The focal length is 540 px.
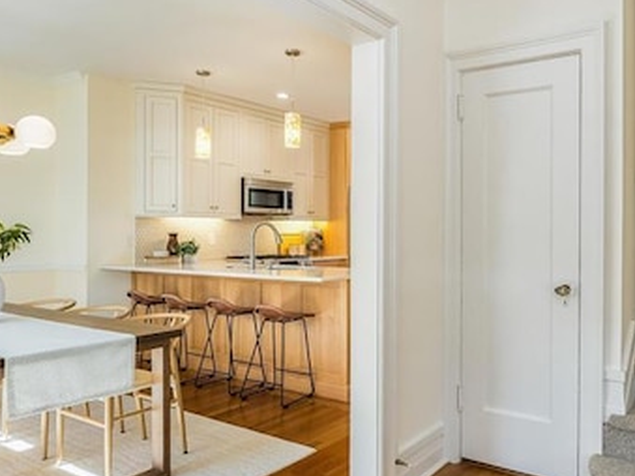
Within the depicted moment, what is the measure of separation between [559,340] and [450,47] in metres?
1.67

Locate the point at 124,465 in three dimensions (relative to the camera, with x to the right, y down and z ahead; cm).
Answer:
(-102, 124, 318)

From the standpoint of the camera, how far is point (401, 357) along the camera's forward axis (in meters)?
2.61

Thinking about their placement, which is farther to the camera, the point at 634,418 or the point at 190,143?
the point at 190,143

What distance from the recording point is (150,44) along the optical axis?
455 cm

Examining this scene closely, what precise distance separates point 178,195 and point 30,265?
4.72 ft

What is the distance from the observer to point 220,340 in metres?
5.06

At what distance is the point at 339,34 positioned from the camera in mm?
2468

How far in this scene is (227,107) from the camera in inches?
248

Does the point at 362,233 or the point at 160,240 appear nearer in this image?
the point at 362,233

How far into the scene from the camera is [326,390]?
14.0 ft

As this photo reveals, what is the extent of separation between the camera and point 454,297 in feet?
9.53

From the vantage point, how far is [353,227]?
8.49 feet

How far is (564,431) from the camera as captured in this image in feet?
8.30

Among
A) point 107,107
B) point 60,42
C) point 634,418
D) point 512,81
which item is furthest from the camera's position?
point 107,107

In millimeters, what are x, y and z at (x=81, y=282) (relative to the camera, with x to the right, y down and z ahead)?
(-2183, 418, 5600)

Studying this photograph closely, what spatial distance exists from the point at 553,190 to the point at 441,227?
63 centimetres

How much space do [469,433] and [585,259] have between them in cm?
115

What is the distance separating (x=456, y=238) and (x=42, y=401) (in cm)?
205

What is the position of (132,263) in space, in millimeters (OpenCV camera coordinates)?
(-1822, 256, 5889)

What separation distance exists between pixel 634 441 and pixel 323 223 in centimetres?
590

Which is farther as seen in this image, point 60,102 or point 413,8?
point 60,102

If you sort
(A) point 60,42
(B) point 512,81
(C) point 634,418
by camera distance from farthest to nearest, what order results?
(A) point 60,42, (B) point 512,81, (C) point 634,418
